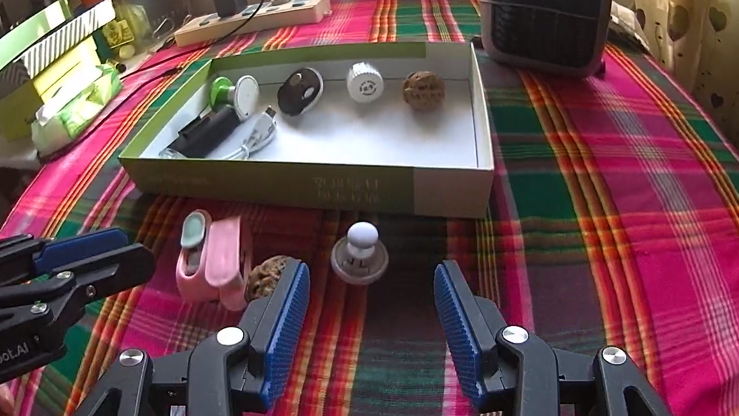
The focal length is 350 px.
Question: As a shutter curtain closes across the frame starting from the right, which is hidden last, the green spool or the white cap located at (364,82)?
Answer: the green spool

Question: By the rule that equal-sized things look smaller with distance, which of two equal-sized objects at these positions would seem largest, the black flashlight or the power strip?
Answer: the black flashlight

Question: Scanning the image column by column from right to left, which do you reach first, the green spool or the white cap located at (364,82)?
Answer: the white cap

